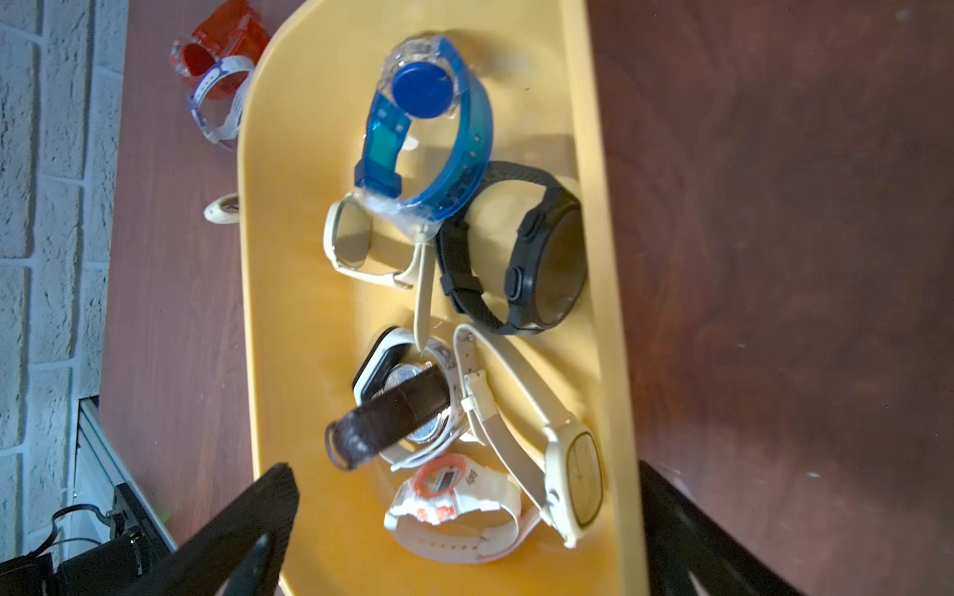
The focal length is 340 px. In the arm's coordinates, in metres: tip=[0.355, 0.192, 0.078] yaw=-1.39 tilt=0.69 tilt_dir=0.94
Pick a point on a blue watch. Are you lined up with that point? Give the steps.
Blue watch: pixel (429, 81)
Where the gripper would land if lowered vertically: (536, 417)
Error right in the image ≈ -0.036 m
Error up in the image ≈ 0.136 m
Image right, in the arm's axes = (cos(yaw), sin(yaw)) = (cos(-1.39), sin(-1.39)) = (0.180, -0.984)
Image up, in the arm's axes = (-sin(yaw), cos(yaw)) = (0.984, 0.180)
Move = error right × image right + error up × image up = -0.036 × (0.180, -0.984) + 0.136 × (0.984, 0.180) = (0.127, 0.060) m
Target = tip + move = (0.355, 0.192) + (0.127, 0.060) = (0.482, 0.252) m
Distance to move = √(0.127² + 0.060²) = 0.140 m
Lined up (within 0.02 m)? 0.140 ≥ 0.02, so no
